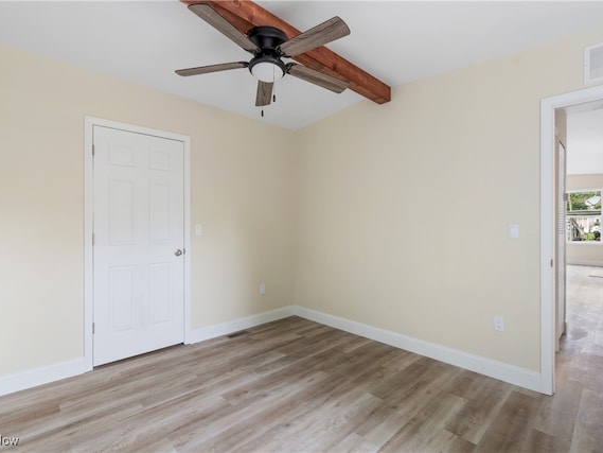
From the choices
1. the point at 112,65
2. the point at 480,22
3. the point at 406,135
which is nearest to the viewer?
the point at 480,22

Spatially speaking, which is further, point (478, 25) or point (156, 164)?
point (156, 164)

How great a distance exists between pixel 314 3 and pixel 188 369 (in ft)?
10.2

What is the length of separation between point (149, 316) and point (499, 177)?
139 inches

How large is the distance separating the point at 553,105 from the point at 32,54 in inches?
161

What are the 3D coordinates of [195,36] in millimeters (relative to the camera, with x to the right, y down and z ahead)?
(-826, -1478, 2395)

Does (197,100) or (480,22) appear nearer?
(480,22)

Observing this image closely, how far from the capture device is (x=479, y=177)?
9.06 feet

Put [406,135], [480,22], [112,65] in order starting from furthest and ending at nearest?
[406,135] → [112,65] → [480,22]

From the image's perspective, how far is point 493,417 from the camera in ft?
6.91

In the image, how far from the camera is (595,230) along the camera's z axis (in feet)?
29.1

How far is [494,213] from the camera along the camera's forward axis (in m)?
2.68

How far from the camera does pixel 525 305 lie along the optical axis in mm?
2526

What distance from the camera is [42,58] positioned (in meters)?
2.49

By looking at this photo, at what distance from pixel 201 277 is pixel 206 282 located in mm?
84

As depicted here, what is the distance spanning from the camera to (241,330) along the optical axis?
379cm

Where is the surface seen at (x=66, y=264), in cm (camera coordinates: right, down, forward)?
(-201, 33, 262)

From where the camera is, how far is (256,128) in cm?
401

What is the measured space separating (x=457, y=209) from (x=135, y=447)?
3044 millimetres

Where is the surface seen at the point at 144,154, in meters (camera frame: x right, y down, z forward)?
(-1.56, -0.72, 3.05)

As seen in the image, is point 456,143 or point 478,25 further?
point 456,143

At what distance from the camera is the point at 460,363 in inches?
112

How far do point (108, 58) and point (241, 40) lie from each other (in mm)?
1536
